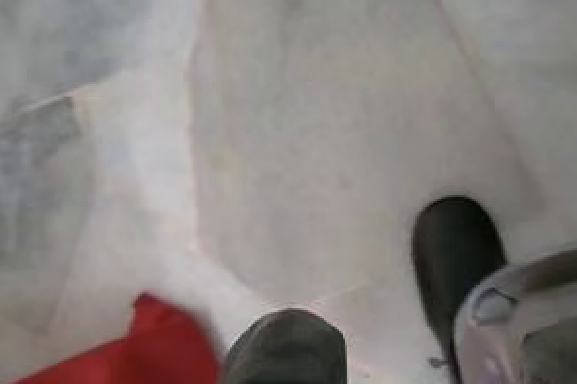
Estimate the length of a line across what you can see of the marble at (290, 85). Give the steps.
Real size ~ 21.6 cm
Edges: (196, 133), (441, 10)
Size in the image = sqrt((441 - 196)**2 + (133 - 10)**2) = 274 px
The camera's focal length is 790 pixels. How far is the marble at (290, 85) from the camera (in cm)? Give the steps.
Distance = focal length * real size / size in the image = 790 * 21.6 / 274 = 62.3 cm
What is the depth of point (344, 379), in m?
0.09
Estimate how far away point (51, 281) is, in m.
0.65
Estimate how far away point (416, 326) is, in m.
0.64
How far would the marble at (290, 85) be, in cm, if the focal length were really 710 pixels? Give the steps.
Distance = focal length * real size / size in the image = 710 * 21.6 / 274 = 56.0 cm
